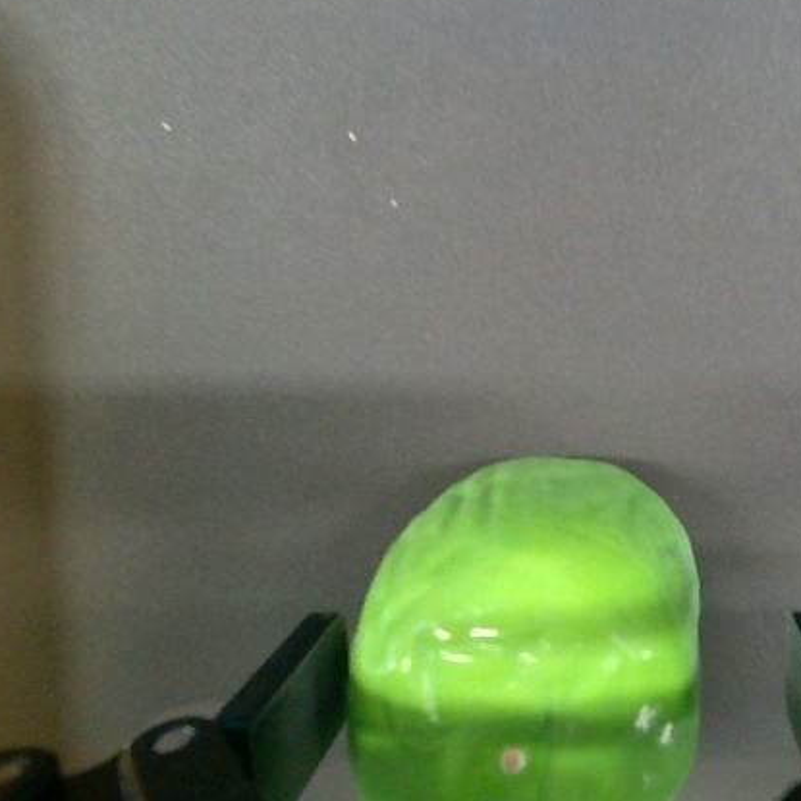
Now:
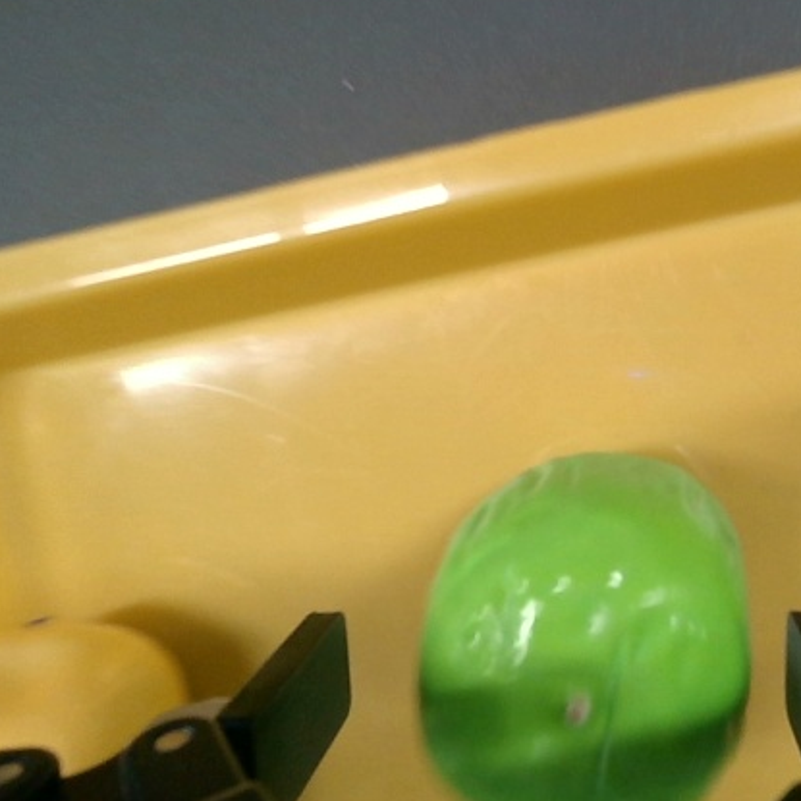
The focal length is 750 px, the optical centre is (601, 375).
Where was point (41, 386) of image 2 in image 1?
out of view
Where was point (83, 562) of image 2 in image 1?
out of view
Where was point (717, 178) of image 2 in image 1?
out of view
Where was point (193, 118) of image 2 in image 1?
out of view
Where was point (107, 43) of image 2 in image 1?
out of view
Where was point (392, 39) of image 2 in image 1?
out of view
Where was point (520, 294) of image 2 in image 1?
out of view
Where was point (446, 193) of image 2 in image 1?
out of view
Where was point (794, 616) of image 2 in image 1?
on the gripper
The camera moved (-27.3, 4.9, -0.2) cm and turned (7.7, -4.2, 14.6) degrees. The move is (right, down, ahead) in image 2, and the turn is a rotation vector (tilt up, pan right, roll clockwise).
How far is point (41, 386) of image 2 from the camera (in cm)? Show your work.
Match in image 1: out of view, so can't triangulate
Depth ≈ 20.5 cm
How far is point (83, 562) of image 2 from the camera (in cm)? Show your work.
Match in image 1: out of view, so can't triangulate
Depth ≈ 20.4 cm
